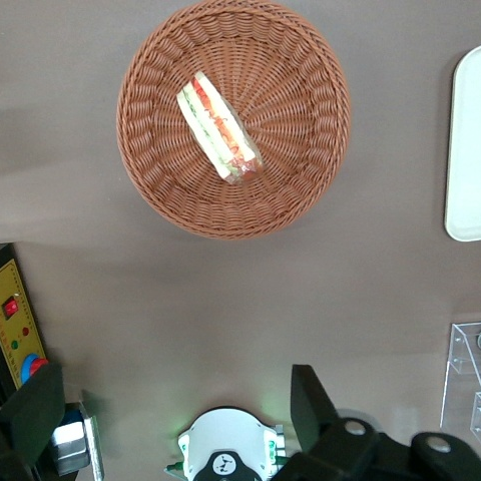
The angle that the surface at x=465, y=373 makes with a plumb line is 89°.
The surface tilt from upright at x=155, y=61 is 28°.
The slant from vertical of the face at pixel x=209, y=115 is 48°.
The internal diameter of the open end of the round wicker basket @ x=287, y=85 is 11 inches.
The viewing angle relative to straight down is 21°.
